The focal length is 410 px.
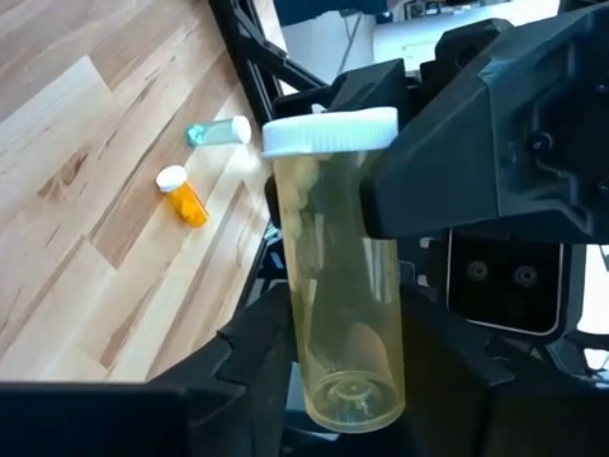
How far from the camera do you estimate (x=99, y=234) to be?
31.4 centimetres

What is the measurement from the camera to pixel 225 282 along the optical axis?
480mm

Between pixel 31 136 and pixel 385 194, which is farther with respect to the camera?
pixel 31 136

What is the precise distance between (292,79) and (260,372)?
1.586 ft

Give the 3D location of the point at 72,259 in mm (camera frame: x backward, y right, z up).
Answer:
(-292, -164, -22)

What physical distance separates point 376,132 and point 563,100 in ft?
0.183

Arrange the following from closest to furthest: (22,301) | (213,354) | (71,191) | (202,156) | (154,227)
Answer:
(213,354) < (22,301) < (71,191) < (154,227) < (202,156)

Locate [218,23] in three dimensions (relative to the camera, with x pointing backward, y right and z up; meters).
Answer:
(-0.472, -0.098, 0.235)

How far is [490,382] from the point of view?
0.059 m

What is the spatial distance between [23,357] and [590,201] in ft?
1.005

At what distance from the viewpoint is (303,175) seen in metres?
0.084

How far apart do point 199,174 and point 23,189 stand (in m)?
0.192

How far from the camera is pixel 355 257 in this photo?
84 millimetres

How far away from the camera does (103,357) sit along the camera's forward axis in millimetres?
316

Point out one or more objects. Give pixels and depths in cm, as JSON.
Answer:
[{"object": "white cap", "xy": [330, 131], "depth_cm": 8.0}]

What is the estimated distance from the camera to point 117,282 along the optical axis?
1.084ft

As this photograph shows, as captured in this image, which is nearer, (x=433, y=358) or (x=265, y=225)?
(x=433, y=358)

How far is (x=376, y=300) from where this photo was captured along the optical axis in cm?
8.6
